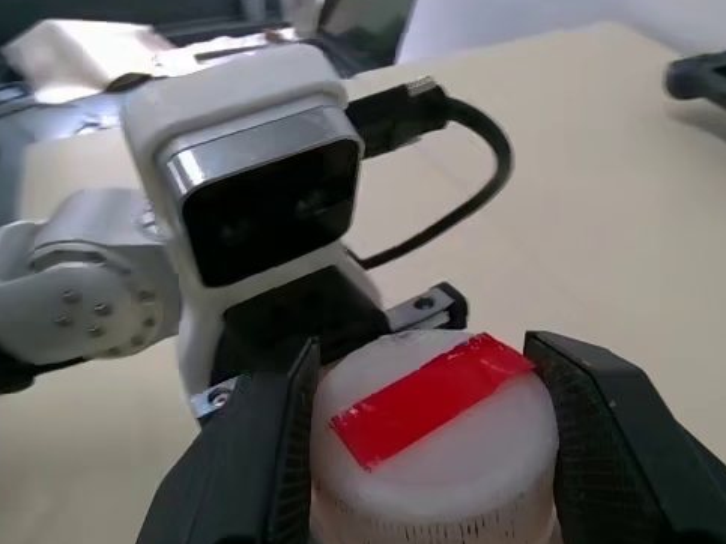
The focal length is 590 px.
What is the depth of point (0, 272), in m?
0.22
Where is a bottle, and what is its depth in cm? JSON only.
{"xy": [436, 433], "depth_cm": 8.6}
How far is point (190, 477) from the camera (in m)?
0.07
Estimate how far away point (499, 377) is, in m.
0.09
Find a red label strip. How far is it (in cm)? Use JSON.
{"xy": [393, 418], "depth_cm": 8.7}
